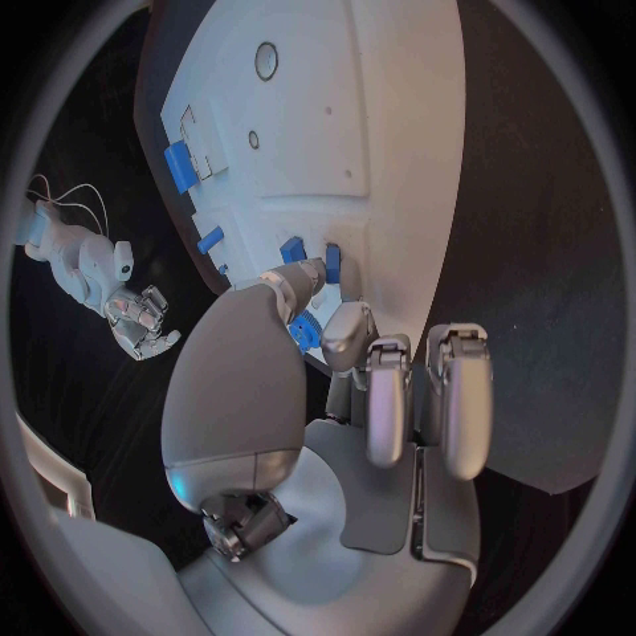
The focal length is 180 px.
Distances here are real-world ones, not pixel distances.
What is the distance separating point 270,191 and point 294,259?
0.051 meters

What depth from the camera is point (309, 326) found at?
0.728ft

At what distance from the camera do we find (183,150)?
15.8 cm

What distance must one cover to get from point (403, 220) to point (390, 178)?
0.071 ft

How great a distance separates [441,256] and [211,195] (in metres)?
0.278

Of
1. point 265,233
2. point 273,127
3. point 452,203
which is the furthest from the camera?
point 265,233

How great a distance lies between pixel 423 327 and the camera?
132mm

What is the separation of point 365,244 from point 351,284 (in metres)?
0.025

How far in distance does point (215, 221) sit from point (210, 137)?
0.109 meters

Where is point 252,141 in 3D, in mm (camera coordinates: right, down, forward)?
(-55, -114, 111)

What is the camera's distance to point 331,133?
0.080 m

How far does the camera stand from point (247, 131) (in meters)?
0.108

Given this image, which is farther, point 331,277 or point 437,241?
point 331,277

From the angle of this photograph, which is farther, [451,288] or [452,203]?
[451,288]

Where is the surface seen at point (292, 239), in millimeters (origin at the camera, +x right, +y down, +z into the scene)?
(-24, -54, 145)

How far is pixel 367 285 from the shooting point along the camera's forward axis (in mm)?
141

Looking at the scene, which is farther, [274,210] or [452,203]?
[274,210]

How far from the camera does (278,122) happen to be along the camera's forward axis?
0.297 ft

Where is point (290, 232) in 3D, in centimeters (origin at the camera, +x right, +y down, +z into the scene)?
(-2.7, -6.1, 15.2)

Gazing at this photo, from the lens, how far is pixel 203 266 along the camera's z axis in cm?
51.0

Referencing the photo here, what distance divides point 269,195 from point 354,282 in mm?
93

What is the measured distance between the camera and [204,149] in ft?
0.421

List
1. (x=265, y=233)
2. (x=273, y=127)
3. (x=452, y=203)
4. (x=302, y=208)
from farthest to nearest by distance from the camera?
(x=265, y=233), (x=302, y=208), (x=273, y=127), (x=452, y=203)
